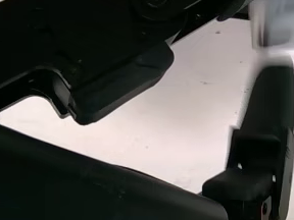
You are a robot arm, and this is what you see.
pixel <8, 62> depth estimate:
76 millimetres.
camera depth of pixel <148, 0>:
84 millimetres.
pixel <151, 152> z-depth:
401 millimetres.
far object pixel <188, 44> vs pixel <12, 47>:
Pixel <188, 44>.
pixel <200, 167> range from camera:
434 millimetres.
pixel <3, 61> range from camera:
76 millimetres.
